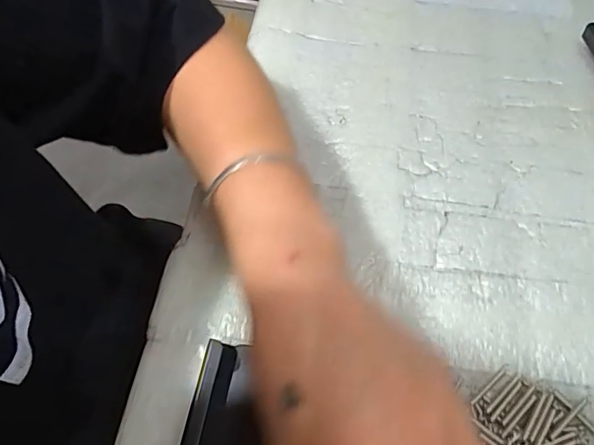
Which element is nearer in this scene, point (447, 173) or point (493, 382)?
point (493, 382)

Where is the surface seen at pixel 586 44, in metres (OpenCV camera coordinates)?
(0.262, -0.161, 0.371)

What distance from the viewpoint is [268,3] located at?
40.7cm

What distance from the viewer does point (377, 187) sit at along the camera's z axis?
0.33m

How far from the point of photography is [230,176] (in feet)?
0.70

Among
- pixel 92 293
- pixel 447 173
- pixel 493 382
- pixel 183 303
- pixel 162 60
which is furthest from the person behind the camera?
pixel 92 293

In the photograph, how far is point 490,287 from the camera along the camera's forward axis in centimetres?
29.1

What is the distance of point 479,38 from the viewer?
1.251 feet

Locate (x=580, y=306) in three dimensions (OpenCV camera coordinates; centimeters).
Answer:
(18.4, 5.4, 28.5)

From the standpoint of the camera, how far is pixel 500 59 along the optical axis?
371mm

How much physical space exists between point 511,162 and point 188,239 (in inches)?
9.48

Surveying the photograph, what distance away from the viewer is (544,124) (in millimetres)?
344

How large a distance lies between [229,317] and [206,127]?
0.394 feet

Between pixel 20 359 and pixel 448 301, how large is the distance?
0.764 feet

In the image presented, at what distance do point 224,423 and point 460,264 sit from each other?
0.17m

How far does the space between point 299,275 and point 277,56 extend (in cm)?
24.9

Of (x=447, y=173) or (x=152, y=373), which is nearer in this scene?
(x=152, y=373)

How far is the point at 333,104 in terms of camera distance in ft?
1.17

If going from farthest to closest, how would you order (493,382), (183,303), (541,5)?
(541,5), (183,303), (493,382)

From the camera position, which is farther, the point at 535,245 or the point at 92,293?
the point at 92,293

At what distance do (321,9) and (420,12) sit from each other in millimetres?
93

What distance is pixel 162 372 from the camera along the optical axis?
0.920 feet

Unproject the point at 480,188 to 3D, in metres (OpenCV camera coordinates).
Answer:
(0.135, -0.025, 0.320)
